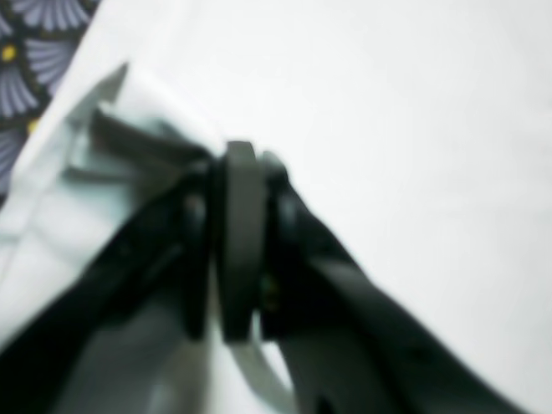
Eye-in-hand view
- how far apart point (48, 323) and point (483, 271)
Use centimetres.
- 21.2 centimetres or so.
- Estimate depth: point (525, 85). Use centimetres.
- Estimated at 25.7 centimetres.
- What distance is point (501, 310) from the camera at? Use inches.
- It's about 9.1 inches away.
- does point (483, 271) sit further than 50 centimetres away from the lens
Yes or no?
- No.
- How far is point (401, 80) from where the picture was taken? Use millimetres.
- Point (401, 80) sits about 224 millimetres away.
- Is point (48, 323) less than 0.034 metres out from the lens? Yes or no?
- No.
